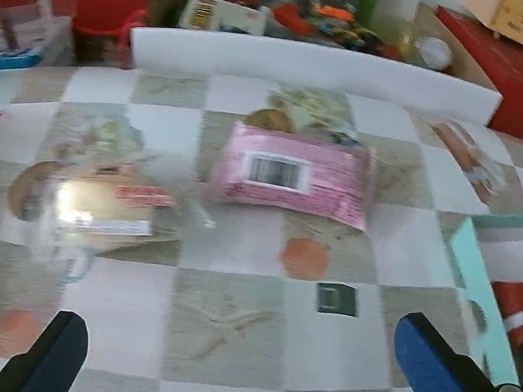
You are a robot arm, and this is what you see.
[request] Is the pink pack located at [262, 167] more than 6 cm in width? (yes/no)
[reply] no
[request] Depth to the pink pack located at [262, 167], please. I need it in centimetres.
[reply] 22.4
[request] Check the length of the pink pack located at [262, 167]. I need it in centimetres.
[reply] 9.9
